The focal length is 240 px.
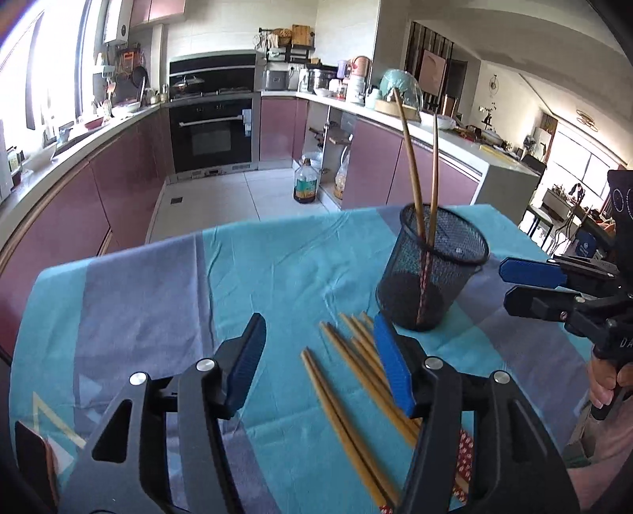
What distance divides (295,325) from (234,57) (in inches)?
106.50

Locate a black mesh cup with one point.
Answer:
(431, 269)

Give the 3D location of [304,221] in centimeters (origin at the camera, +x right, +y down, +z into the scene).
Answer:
(-2.1, -4.7, 33.8)

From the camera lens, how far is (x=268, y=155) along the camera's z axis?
2235mm

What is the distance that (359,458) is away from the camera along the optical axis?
13.1 cm

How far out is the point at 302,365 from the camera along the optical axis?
0.192 metres

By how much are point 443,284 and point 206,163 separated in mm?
2361

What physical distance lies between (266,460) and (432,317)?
192 millimetres

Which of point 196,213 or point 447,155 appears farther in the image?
point 196,213

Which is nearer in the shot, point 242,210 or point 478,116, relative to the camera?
point 242,210

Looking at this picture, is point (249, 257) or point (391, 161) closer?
point (249, 257)

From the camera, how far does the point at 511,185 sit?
68.0 centimetres

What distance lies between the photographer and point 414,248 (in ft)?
0.615

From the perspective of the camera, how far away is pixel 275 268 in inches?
10.72

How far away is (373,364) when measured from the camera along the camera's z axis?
0.196 m

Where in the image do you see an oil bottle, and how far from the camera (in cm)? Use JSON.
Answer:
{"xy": [306, 186], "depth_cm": 177.6}

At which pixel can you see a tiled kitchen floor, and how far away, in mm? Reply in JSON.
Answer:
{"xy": [245, 198], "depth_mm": 1863}

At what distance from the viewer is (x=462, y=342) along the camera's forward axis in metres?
0.219

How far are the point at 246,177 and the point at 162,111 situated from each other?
1063mm

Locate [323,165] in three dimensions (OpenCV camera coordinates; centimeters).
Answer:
(3.4, -68.7, 177.3)

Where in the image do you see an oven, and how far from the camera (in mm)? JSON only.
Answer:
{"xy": [214, 138], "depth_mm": 1898}

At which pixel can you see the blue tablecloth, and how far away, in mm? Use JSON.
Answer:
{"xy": [158, 301], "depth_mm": 211}
